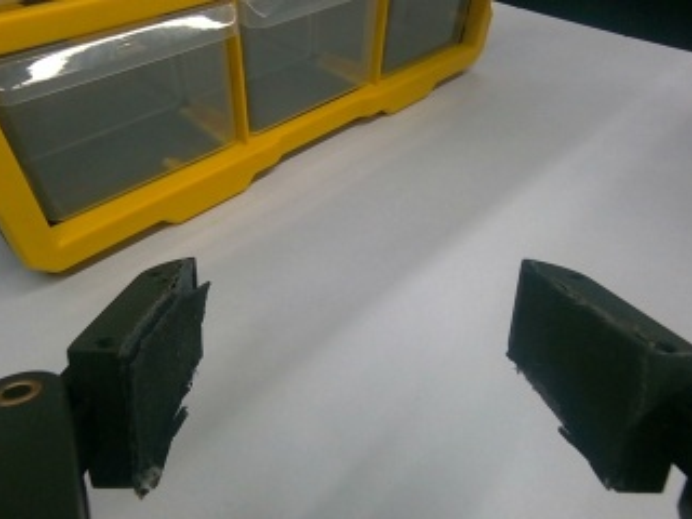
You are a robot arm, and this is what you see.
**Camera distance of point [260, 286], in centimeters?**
23.9 cm

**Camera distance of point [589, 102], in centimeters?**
40.2 cm

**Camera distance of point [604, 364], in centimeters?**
7.8 cm

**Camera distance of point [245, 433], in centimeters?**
18.6 cm

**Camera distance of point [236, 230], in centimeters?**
26.8 cm

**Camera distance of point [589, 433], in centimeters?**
8.3 cm

